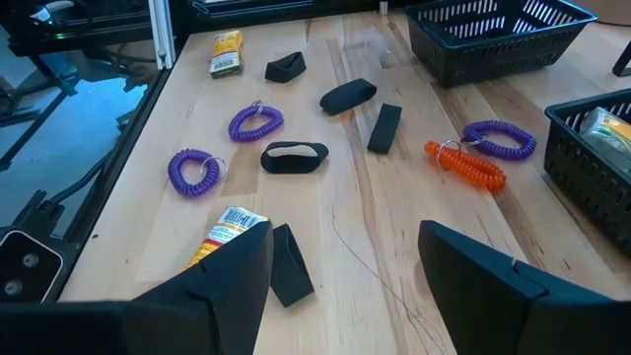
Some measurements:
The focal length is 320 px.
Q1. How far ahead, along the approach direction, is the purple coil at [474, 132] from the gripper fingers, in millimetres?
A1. 177mm

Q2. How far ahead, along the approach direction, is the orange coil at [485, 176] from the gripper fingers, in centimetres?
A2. 13.1cm

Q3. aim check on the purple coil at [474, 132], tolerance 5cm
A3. No

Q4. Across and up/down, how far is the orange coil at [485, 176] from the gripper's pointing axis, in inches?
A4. 4.5in right, 1.1in down

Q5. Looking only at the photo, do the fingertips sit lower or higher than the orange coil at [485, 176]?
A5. Lower

